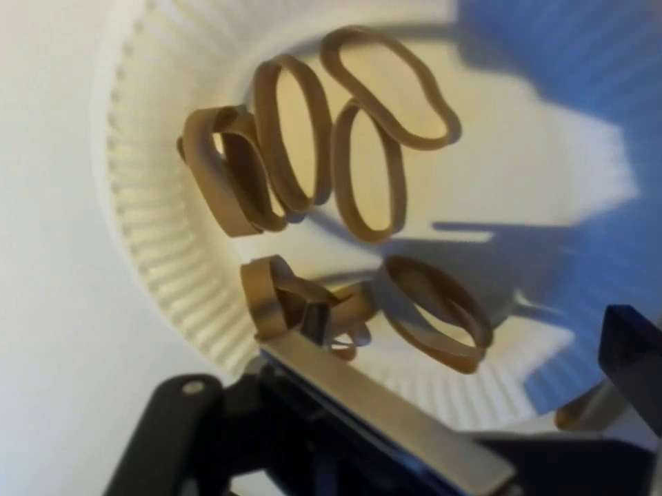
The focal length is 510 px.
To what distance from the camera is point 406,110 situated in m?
0.181

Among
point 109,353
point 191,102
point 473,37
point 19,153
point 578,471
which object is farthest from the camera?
point 109,353

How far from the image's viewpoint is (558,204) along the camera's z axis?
0.186 meters

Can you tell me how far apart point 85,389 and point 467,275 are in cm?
22.0

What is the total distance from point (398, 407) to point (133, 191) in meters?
0.168

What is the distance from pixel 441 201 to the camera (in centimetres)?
19.5

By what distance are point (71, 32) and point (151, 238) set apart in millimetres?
83

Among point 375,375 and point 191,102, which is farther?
point 375,375

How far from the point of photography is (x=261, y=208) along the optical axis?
19.8 cm

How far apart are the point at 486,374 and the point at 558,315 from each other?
44 millimetres

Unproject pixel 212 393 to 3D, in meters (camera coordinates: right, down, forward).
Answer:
(-0.023, 0.029, 0.103)

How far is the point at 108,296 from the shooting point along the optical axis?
0.255m

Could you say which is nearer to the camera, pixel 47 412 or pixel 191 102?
pixel 191 102

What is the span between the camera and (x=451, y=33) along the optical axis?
16.9 cm

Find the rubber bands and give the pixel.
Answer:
[342, 171]

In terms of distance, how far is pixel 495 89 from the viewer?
17.2 cm

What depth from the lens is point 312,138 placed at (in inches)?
7.60

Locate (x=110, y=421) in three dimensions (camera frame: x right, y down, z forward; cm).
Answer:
(-12.5, 9.9, 30.1)
